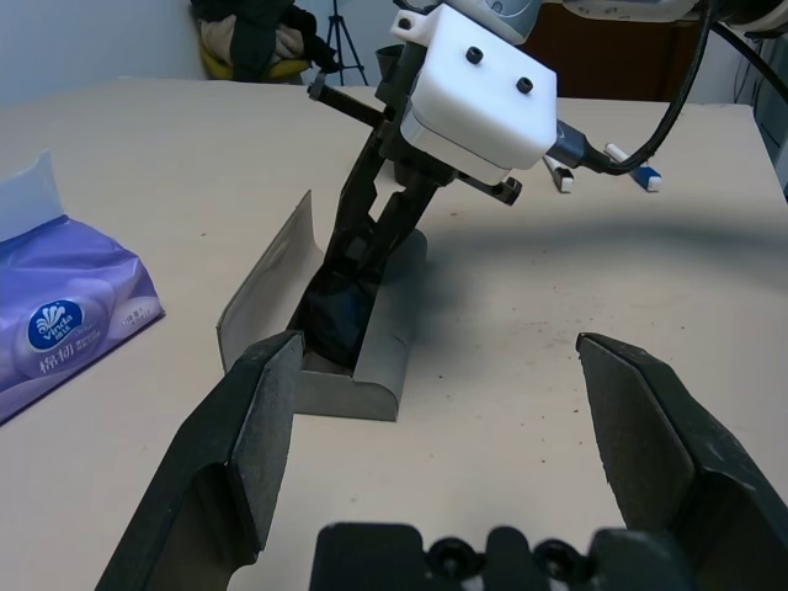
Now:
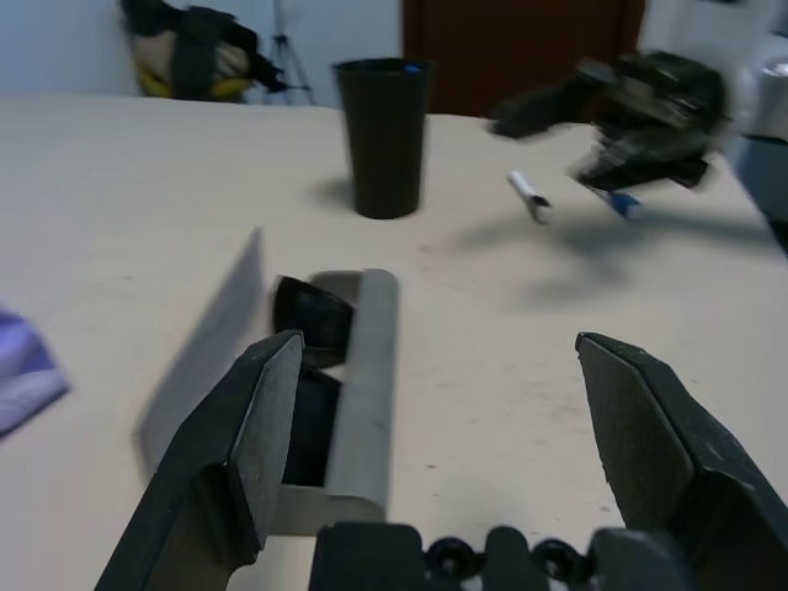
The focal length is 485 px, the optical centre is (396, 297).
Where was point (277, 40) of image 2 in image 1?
[334, 21]
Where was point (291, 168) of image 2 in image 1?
[341, 143]
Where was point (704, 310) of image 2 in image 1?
[700, 268]
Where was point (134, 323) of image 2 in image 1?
[211, 268]
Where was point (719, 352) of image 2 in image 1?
[704, 302]
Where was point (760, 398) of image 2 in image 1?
[730, 338]
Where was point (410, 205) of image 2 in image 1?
[445, 175]
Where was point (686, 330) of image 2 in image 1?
[678, 284]
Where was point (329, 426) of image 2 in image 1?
[361, 339]
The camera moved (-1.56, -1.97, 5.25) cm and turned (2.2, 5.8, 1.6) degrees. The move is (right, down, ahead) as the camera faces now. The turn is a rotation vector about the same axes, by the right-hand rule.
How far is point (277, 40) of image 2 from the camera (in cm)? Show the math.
In image 1: (334, 21)
Lens distortion: small
Without the rotation = (334, 21) rotated by (-2.2, -5.8, -1.6) degrees = (278, 43)
Parallax in y = 43 - 40 = 3 px, too small to triangulate
Depth ~ 211.8 cm
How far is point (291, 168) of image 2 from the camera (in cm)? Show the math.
In image 1: (341, 143)
Lens distortion: small
Without the rotation = (341, 143) rotated by (-2.2, -5.8, -1.6) degrees = (287, 163)
Parallax in y = 163 - 168 = -5 px, too small to triangulate
Depth ~ 52.2 cm
